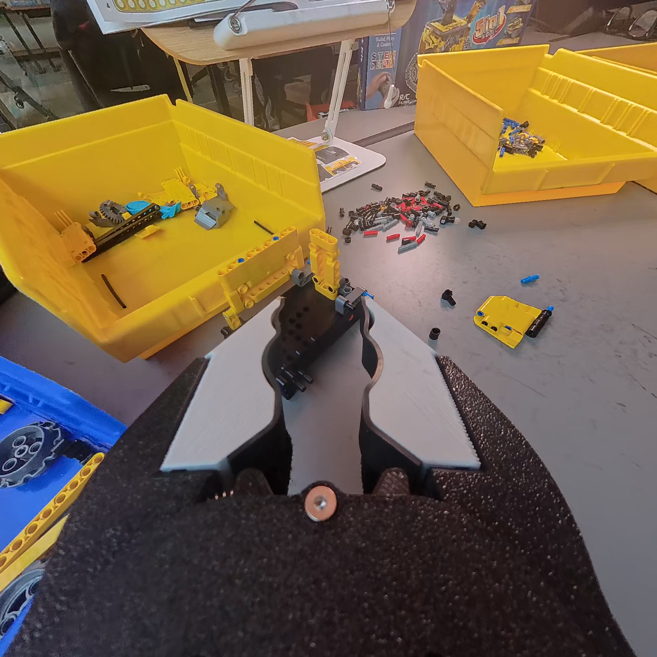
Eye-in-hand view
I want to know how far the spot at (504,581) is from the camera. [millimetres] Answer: The depth is 43 millimetres.
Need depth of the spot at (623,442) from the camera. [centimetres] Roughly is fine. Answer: Roughly 18 centimetres from the viewpoint.
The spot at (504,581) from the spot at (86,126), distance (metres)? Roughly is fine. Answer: Approximately 0.49 metres.
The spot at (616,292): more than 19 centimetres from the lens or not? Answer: yes
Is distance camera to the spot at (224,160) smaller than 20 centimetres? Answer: no
